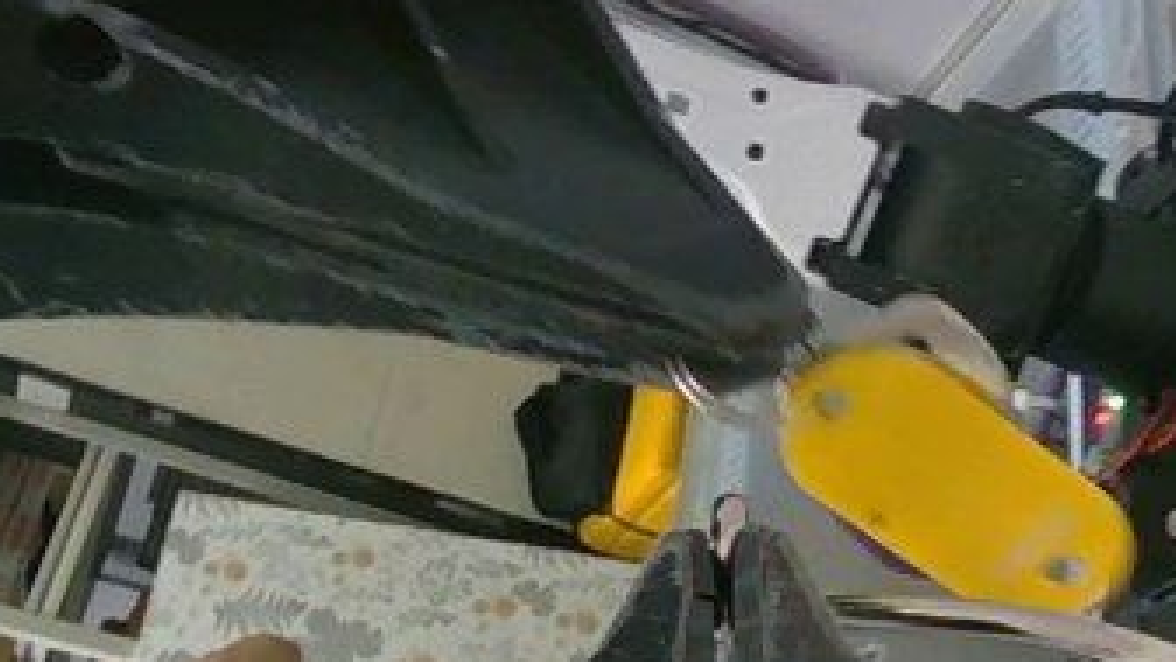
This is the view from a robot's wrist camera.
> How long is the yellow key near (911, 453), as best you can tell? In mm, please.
The object referred to as the yellow key near (911, 453) is roughly 47 mm long.
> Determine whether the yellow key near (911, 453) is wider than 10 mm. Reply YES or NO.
YES
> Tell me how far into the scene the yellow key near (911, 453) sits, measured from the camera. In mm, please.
The depth of the yellow key near (911, 453) is 175 mm.
